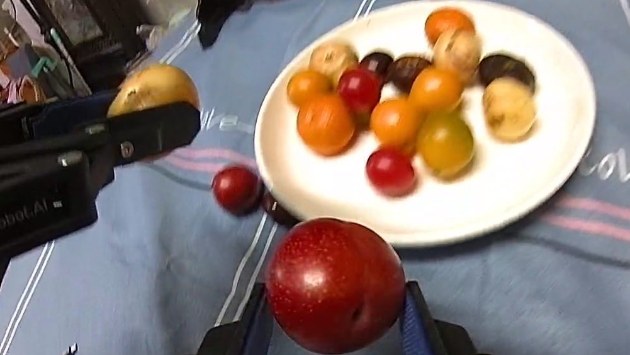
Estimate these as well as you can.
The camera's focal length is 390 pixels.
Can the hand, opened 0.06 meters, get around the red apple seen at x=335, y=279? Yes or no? yes
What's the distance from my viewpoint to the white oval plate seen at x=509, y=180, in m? Depth: 0.228 meters.
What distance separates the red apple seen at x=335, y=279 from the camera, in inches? Roughly 3.9 inches.
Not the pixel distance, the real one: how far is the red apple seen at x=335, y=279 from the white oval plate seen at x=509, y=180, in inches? 6.7 inches
